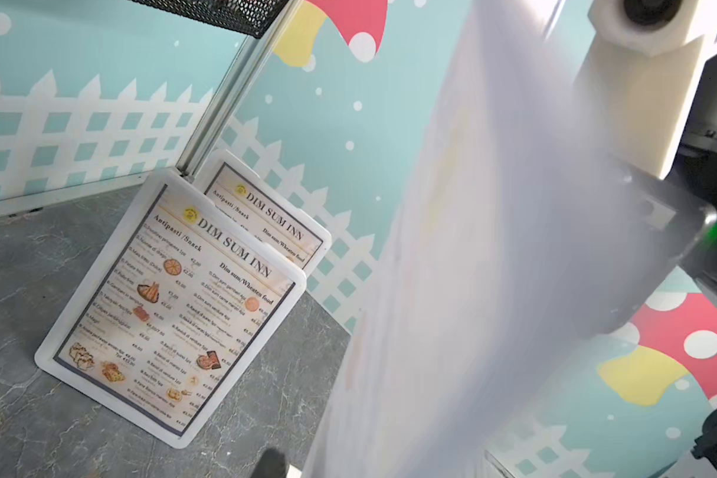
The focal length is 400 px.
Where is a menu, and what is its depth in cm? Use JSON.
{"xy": [173, 321], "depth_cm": 37.7}
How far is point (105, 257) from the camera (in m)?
0.359
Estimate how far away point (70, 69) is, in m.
0.454
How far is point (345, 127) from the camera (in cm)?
70.5
